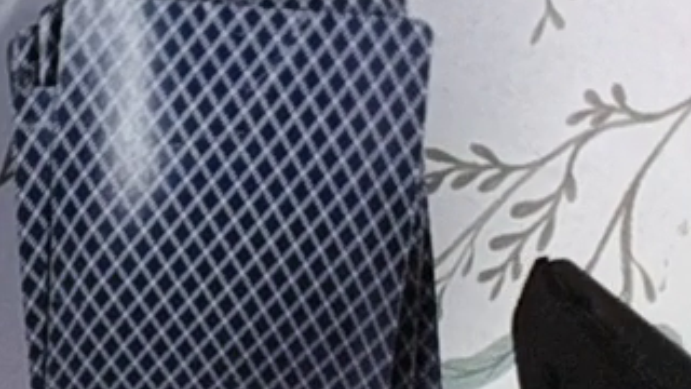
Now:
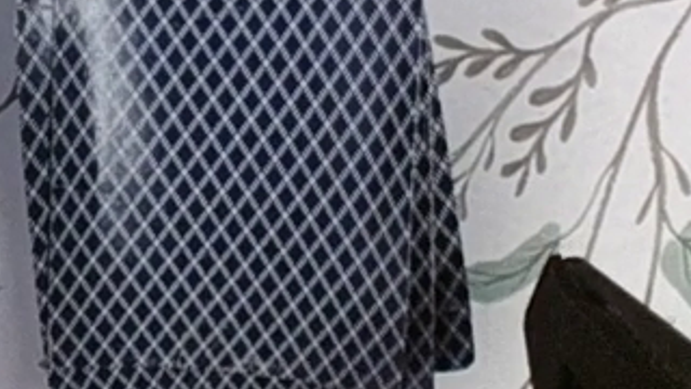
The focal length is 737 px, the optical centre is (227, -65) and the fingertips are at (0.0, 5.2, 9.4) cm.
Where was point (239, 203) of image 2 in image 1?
[229, 314]
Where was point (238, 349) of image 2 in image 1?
out of view
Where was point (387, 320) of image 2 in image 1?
out of view
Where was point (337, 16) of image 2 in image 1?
[337, 149]
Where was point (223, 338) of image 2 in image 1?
out of view
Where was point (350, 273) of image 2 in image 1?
[333, 384]
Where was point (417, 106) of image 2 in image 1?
[409, 243]
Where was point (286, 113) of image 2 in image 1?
[280, 235]
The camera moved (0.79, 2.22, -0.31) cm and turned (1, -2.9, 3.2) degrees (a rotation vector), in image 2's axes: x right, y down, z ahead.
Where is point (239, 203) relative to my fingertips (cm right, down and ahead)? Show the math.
Match in image 1: (229, 314)
Lens distortion: too large to triangulate
Depth ≈ 10.7 cm
Right of the camera ≈ 0.2 cm
Down from the camera ≈ 4.1 cm
From the fingertips = (right, down, depth) − fingertips = (0.2, 4.1, 10.7) − (0.0, 5.2, 9.4) = (0.2, -1.1, 1.3) cm
Is that point where the fingertips would close? no
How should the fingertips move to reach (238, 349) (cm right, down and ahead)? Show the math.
Match in image 1: out of view, so can't triangulate
Depth ≈ 10.4 cm
Right of the camera ≈ 0.2 cm
Down from the camera ≈ 6.5 cm
From the fingertips = (right, down, depth) − fingertips = (0.2, 6.5, 10.4) − (0.0, 5.2, 9.4) = (0.2, 1.3, 1.0) cm
Is that point where the fingertips would close? maybe
